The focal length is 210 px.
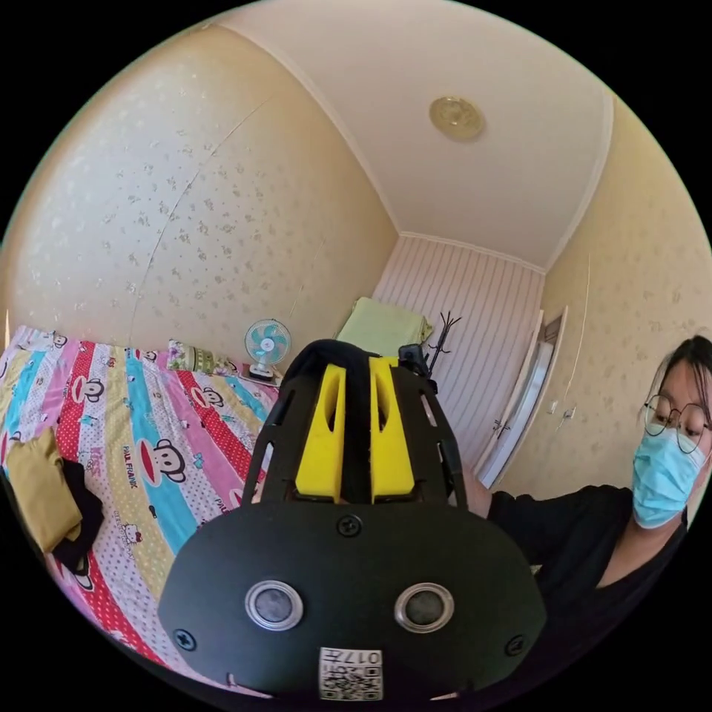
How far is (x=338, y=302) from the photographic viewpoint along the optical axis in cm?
251.5

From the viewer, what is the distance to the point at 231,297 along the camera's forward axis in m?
1.407

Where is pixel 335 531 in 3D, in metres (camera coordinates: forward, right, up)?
(0.045, -0.006, -0.044)

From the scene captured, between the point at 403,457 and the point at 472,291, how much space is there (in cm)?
299.6

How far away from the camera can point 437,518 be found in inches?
1.84

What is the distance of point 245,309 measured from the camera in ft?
5.098

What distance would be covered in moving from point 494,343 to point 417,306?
111.1cm

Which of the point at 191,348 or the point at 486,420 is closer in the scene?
the point at 191,348

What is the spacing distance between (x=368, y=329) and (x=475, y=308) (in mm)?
1435

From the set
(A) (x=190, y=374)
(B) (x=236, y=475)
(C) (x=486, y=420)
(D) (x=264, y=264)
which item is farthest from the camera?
(C) (x=486, y=420)

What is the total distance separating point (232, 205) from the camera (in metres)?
1.062

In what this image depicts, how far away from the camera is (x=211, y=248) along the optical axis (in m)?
1.100

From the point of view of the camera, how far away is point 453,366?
2407mm

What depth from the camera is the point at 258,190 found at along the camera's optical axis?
114.7 cm

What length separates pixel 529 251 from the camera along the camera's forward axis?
201.4 centimetres

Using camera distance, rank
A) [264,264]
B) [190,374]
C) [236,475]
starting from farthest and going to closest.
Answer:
[264,264], [190,374], [236,475]

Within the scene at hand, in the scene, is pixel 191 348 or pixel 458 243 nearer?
pixel 191 348

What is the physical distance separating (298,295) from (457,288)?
204.5cm

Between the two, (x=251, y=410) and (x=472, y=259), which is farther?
(x=472, y=259)

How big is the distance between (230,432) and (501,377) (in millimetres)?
2672

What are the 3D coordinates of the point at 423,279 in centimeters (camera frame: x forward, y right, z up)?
(274.0, 90.3, 118.2)

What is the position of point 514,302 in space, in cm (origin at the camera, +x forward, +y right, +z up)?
(223.9, 204.1, 80.0)

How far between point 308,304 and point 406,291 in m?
1.426
